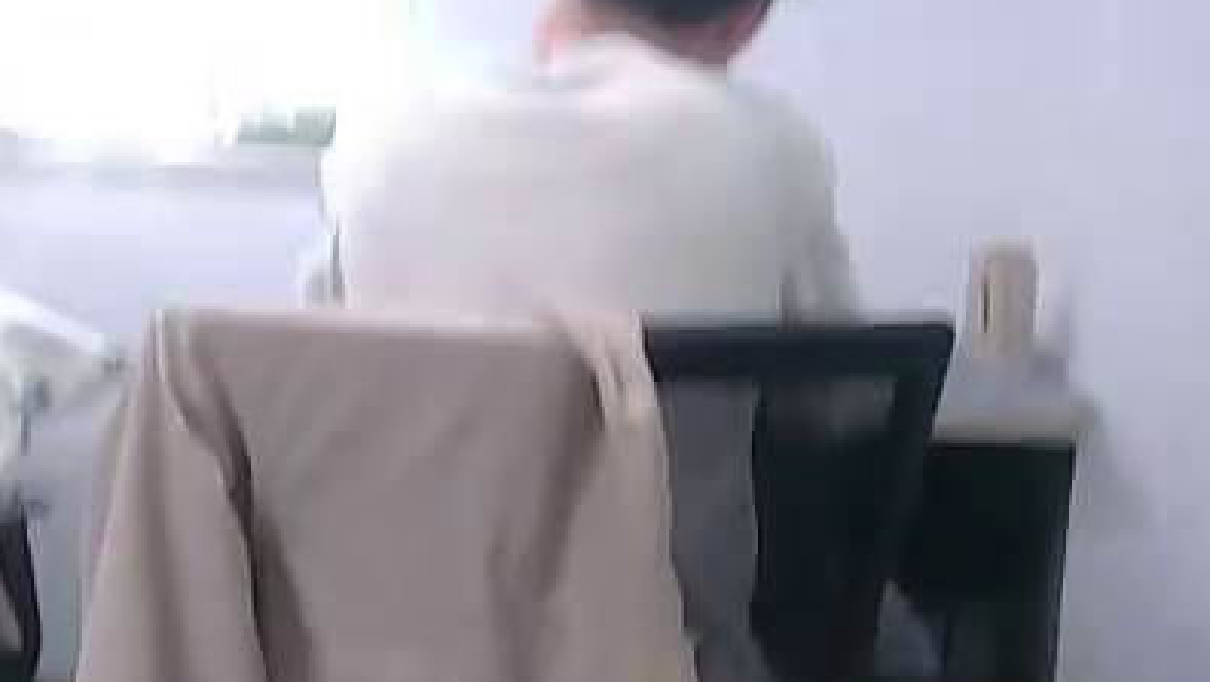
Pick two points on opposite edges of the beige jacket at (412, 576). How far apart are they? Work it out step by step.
Actual span ≈ 30.4 cm
Opposite edges: (96, 567), (674, 584)
Span in pixels = sqrt((674 - 96)^2 + (584 - 567)^2) = 578 px
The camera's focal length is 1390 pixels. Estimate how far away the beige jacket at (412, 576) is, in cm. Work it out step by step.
Depth = focal length * actual span / span in pixels = 1390 * 30.4 / 578 = 73.1 cm
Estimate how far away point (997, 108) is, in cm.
185.5
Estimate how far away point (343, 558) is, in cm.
77.7
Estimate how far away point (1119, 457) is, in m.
1.909
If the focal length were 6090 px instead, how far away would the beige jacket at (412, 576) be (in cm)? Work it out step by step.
Depth = focal length * actual span / span in pixels = 6090 * 30.4 / 578 = 320.3 cm
